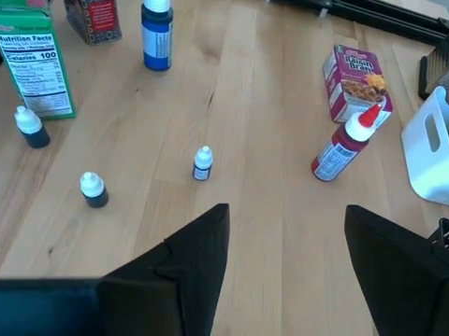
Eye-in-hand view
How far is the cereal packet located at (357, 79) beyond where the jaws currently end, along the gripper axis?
347 mm.
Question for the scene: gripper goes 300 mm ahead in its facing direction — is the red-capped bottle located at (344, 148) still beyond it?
No.
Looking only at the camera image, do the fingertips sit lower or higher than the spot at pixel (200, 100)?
In the camera image, the fingertips appear lower than the spot at pixel (200, 100).
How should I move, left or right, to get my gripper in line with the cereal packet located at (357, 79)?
Looks like right.
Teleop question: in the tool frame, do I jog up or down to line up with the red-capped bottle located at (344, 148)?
You'd move down.
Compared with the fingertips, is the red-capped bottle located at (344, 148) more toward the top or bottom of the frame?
The red-capped bottle located at (344, 148) is closer to the top edge than the fingertips.
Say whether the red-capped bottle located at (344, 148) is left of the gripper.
No.
